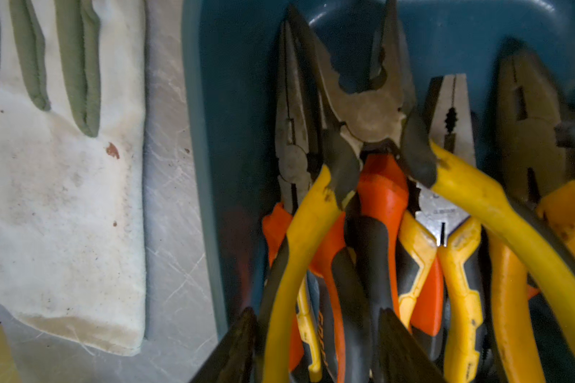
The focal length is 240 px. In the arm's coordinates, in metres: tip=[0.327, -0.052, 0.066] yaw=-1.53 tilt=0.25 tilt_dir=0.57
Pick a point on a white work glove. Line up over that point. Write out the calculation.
White work glove: pixel (56, 181)
Where the gripper would land: (326, 244)
Gap right in the picture ≈ -0.174 m
Gap up in the picture ≈ 0.036 m
Picture right, in the arm's axes = (cos(yaw), sin(yaw)) = (cos(-1.53), sin(-1.53)) = (0.041, -0.999)
Picture up, in the arm's axes = (-sin(yaw), cos(yaw)) = (0.999, 0.041)
Move = gap right * picture right + gap up * picture up = -0.174 * (0.041, -0.999) + 0.036 * (0.999, 0.041) = (0.029, 0.175) m
Goal = tip + move = (0.327, -0.052) + (0.029, 0.175) = (0.356, 0.123) m
Length of the move = sqrt(0.029^2 + 0.175^2) = 0.177 m
Already lined up (within 0.02 m)? 0.177 >= 0.02, so no
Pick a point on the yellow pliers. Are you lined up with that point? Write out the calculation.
Yellow pliers: pixel (372, 120)
Where the gripper would land: (326, 244)
Gap right in the picture ≈ 0.020 m
Gap up in the picture ≈ 0.072 m
Picture right, in the arm's axes = (cos(yaw), sin(yaw)) = (cos(-1.53), sin(-1.53)) = (0.041, -0.999)
Picture up, in the arm's axes = (-sin(yaw), cos(yaw)) = (0.999, 0.041)
Move = gap right * picture right + gap up * picture up = 0.020 * (0.041, -0.999) + 0.072 * (0.999, 0.041) = (0.073, -0.017) m
Goal = tip + move = (0.327, -0.052) + (0.073, -0.017) = (0.400, -0.069) m
Length of the move = sqrt(0.073^2 + (-0.017)^2) = 0.075 m
Lined up (within 0.02 m)? 0.075 >= 0.02, so no
